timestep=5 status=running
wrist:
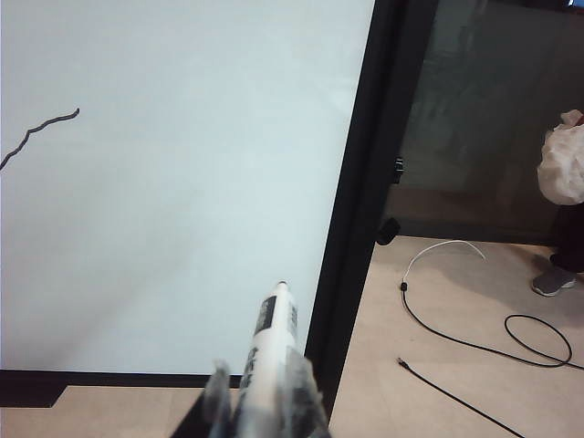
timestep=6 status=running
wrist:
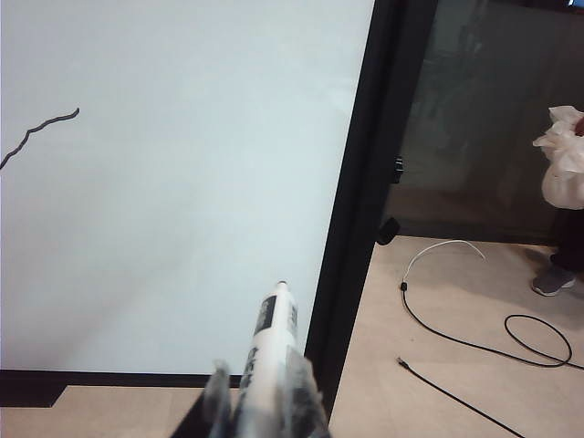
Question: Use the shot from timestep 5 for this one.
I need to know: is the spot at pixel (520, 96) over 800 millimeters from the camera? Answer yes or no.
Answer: Yes

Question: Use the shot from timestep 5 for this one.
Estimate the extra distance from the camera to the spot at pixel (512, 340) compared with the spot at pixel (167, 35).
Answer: 1305 millimeters

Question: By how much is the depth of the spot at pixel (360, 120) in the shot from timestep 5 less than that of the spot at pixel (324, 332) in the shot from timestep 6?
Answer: 83 millimeters

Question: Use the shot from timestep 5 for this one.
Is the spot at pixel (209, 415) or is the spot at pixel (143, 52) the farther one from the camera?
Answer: The spot at pixel (143, 52)

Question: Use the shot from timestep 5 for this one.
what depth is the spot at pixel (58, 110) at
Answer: 276 millimeters

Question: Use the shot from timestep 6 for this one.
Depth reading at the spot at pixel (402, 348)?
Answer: 1436 millimeters

